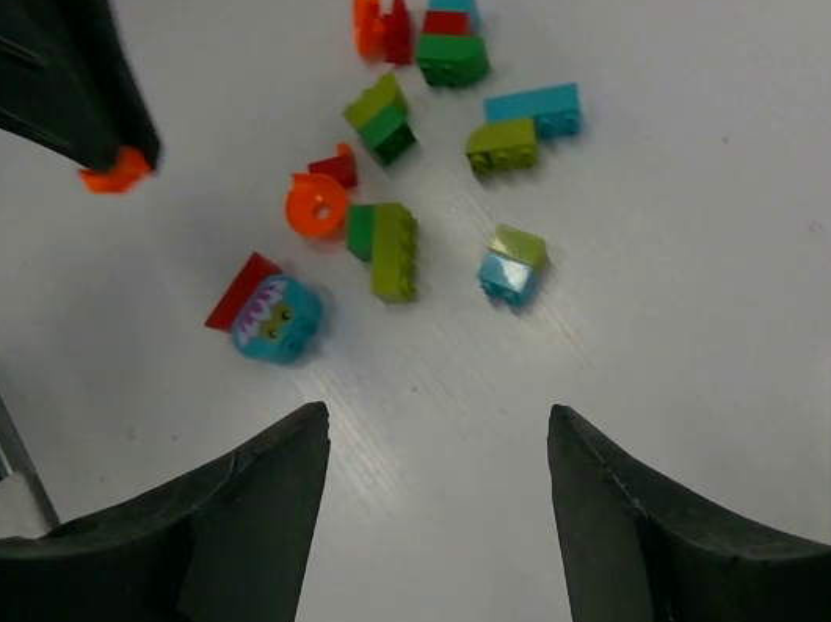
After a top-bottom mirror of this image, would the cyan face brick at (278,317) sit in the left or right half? Left
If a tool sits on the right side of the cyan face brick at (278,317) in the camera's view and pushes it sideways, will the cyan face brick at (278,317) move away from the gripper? Yes
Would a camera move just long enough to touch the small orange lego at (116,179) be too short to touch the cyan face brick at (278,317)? Yes
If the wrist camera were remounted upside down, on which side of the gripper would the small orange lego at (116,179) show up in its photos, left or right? Right
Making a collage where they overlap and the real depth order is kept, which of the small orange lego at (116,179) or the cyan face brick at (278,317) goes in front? The small orange lego
